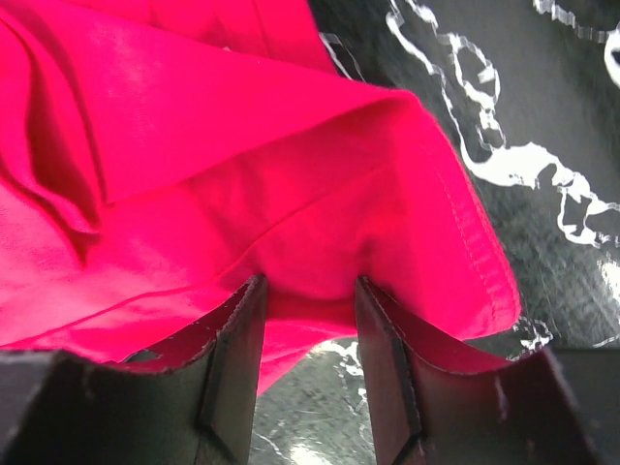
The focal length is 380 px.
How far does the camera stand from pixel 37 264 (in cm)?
14.4

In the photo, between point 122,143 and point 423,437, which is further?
point 122,143

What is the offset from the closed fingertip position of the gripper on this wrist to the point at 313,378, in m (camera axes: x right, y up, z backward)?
(0.002, -0.046, -0.025)

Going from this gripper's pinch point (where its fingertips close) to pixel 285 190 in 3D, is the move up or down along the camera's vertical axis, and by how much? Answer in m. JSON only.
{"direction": "up", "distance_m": 0.036}

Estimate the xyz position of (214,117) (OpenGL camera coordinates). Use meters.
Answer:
(-0.033, 0.039, -0.125)

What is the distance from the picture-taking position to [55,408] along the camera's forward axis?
3.5cm

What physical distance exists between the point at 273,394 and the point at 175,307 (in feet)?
0.213

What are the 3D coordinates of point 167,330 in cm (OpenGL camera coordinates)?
(-6.1, -3.9, -15.6)

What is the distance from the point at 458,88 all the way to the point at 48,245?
6.28 inches

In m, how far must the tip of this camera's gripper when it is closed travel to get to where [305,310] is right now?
0.010

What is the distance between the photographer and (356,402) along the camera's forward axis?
7.05 inches

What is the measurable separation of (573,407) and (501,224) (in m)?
0.129

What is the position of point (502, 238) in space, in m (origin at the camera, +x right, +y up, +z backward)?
(0.075, -0.001, -0.150)

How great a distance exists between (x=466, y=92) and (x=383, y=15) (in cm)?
3.9

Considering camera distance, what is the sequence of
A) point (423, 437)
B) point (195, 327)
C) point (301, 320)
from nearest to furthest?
point (423, 437), point (195, 327), point (301, 320)

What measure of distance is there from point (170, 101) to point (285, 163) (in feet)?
0.139

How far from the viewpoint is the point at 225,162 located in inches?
5.22

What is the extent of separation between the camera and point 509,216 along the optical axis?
0.147m

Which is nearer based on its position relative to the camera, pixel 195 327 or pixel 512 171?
pixel 195 327

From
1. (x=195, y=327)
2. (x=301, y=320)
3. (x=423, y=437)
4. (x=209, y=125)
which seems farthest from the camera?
(x=301, y=320)

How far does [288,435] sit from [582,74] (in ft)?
0.641

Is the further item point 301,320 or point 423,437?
point 301,320

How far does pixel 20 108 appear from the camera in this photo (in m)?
0.123

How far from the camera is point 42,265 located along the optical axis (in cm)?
14.4

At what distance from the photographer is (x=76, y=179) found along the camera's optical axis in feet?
0.437

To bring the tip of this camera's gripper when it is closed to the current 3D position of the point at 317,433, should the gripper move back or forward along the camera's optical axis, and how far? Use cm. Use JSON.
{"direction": "forward", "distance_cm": 3.7}

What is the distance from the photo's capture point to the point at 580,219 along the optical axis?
147 millimetres
